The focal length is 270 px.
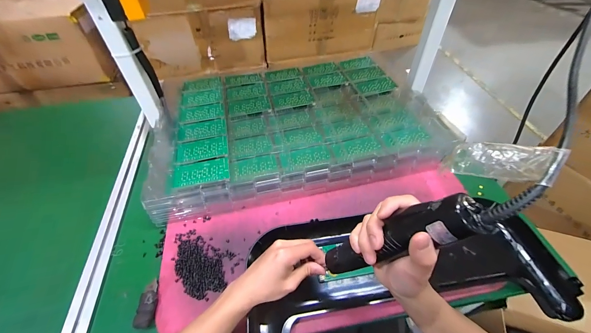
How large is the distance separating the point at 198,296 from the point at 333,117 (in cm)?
47.2

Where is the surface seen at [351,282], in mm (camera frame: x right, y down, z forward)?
(95, 194, 449)

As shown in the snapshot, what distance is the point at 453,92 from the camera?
2.26 m

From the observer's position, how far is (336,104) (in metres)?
0.70

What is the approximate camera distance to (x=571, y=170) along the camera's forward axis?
0.94 m

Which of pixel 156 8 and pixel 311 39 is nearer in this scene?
pixel 156 8

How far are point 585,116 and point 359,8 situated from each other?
88.9cm

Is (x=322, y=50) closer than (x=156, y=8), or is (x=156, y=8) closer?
(x=156, y=8)

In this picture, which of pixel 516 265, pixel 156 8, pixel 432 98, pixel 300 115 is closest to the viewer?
pixel 516 265

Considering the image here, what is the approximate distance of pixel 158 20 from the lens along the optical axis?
1040 mm

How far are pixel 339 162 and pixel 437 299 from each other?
0.31 m

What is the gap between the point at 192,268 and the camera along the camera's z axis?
0.47m

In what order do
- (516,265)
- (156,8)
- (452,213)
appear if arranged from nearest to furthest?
(452,213), (516,265), (156,8)

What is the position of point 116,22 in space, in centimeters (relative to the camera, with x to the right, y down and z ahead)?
(-37.4, -30.0, 55.7)

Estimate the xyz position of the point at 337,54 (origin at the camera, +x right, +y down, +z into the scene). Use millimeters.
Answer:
(205, -543, 1291)

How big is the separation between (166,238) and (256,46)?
0.96 m

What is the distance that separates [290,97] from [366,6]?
742 millimetres

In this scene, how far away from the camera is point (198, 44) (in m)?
1.11

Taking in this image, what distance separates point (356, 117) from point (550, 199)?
36.37 inches

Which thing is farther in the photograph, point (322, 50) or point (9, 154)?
point (322, 50)

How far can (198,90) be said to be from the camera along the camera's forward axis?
74.4 cm

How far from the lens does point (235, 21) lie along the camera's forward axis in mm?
1085

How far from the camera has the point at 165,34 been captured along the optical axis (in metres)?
1.08
